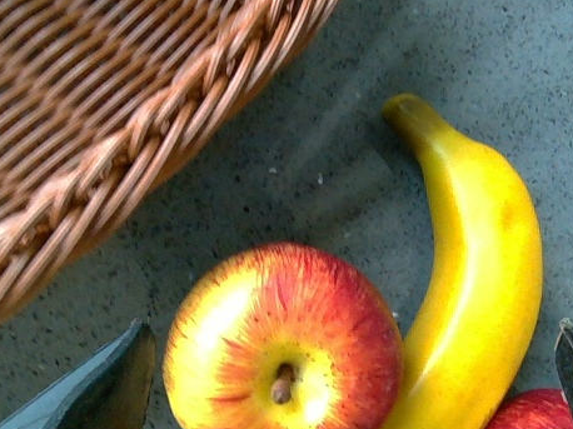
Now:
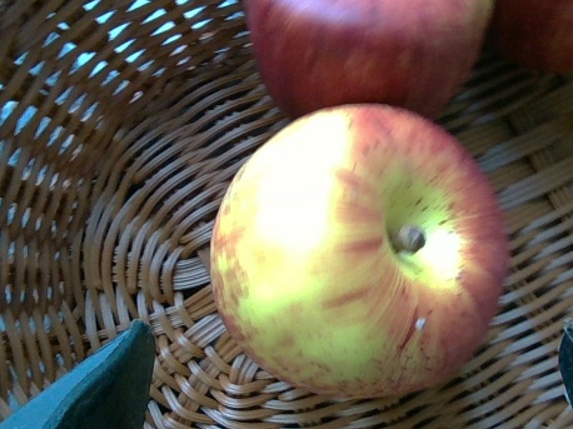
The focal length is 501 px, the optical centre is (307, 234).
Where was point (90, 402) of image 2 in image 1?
on the gripper
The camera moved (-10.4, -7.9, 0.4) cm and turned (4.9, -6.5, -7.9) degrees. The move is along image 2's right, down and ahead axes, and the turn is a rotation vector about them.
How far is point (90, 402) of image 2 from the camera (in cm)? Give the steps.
Match in image 1: it moves with the camera, so can't triangulate
Depth ≈ 7.5 cm
